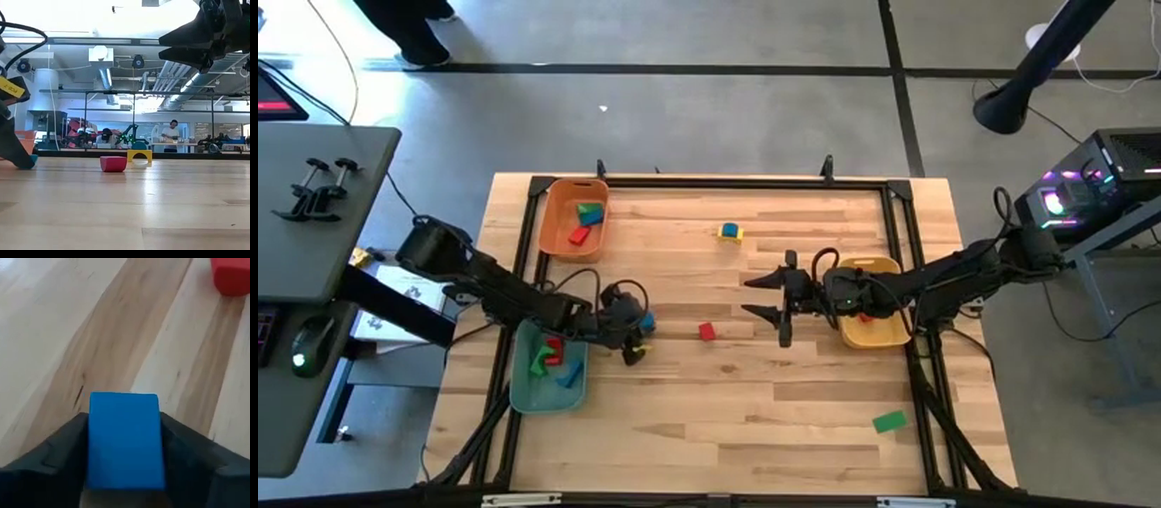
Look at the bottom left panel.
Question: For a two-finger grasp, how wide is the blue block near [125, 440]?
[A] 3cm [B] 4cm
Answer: [A] 3cm

